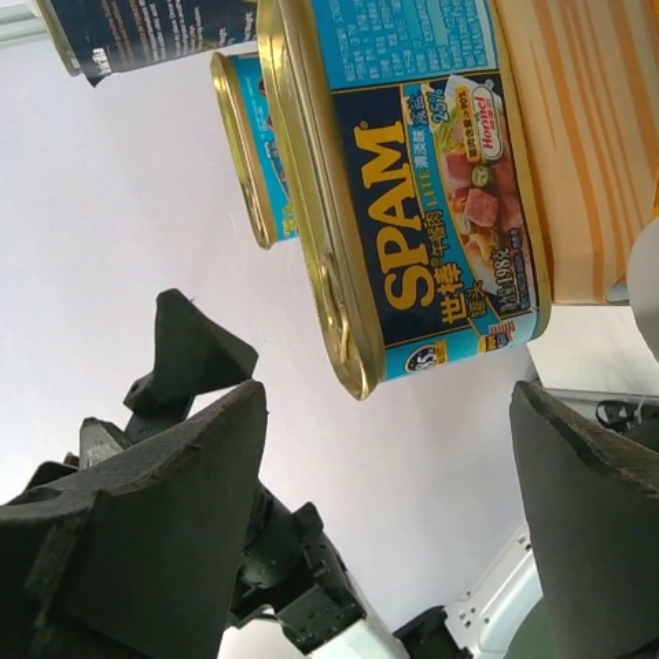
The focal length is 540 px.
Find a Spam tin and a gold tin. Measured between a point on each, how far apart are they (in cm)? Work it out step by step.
Spam tin: pixel (239, 83), depth ≈ 27.7 cm
Gold tin: pixel (294, 67), depth ≈ 11.9 cm
Offset in the image plane ≈ 9.0 cm
Depth offset = 27.7 − 11.9 = 15.8 cm
Straight-line distance = √(offset in the image plane² + depth offset²) = √(9.0² + 15.8²) = 18.2 cm
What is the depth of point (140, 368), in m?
0.733
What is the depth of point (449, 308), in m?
0.133
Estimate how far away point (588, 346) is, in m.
0.683
